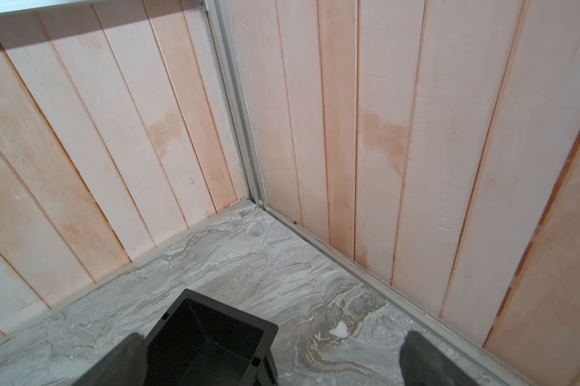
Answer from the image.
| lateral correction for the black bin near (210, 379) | left |
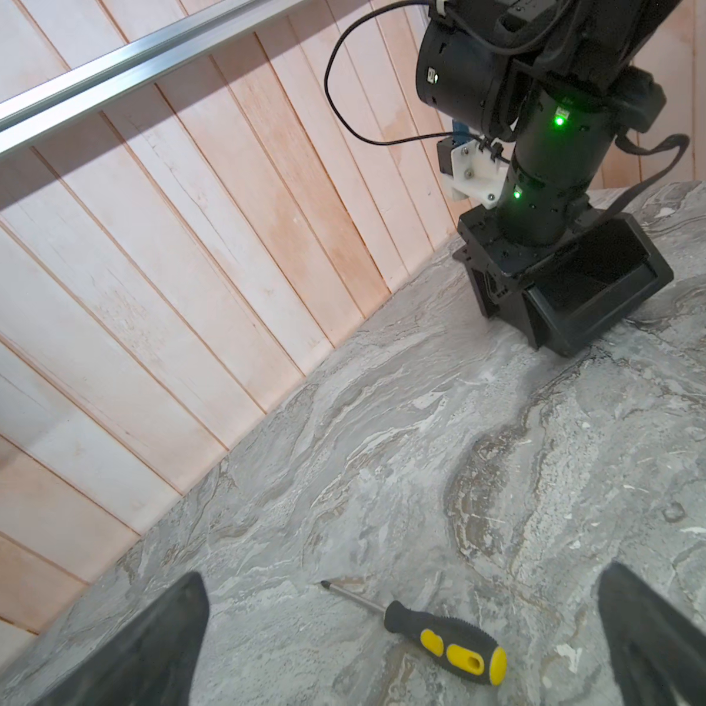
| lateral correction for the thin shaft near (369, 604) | left |
